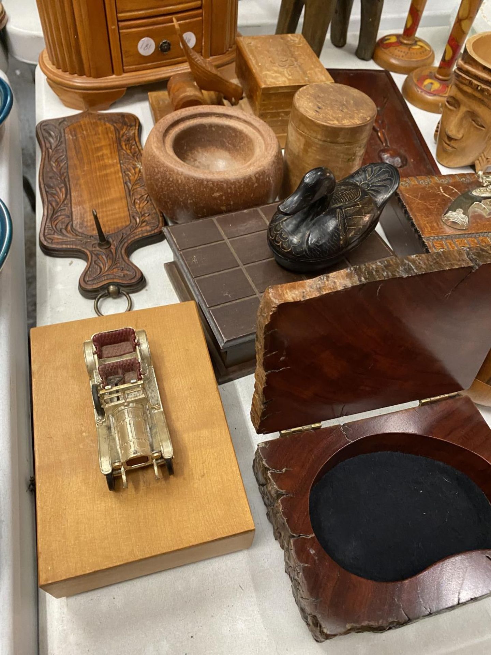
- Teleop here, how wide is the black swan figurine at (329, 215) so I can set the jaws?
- 74 mm
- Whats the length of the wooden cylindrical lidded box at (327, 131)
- 123 mm
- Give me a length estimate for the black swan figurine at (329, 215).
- 129 mm
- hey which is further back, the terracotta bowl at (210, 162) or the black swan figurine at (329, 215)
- the terracotta bowl
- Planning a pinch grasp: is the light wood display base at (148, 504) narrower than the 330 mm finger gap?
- yes
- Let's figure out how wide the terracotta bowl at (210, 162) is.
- 132 mm
